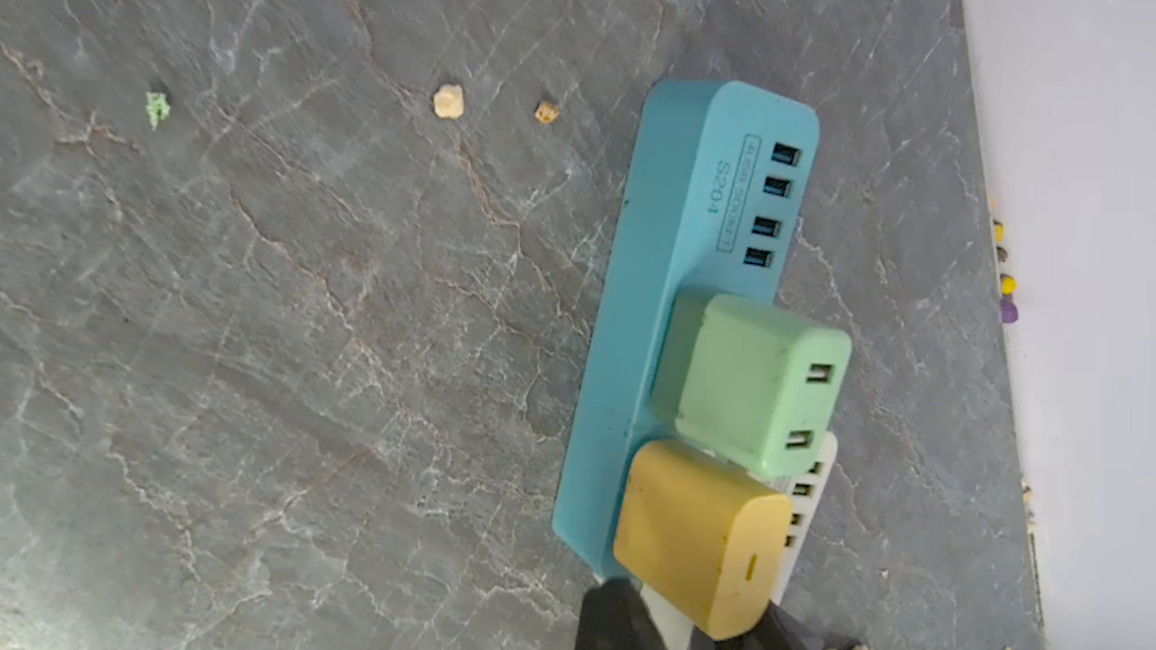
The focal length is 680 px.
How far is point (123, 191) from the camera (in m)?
0.166
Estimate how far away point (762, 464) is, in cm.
18.4
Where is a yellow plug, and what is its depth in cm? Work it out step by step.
Position in the image: (700, 526)
Endpoints: (666, 599), (732, 467)
Size in pixels = √((732 − 666)² + (599 − 467)²) = 148 px
Physical size ≈ 4.2 cm
Depth = focal length × physical size ÷ size in pixels = 680 × 4.2 ÷ 148 = 19.3 cm
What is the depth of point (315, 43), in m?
0.176
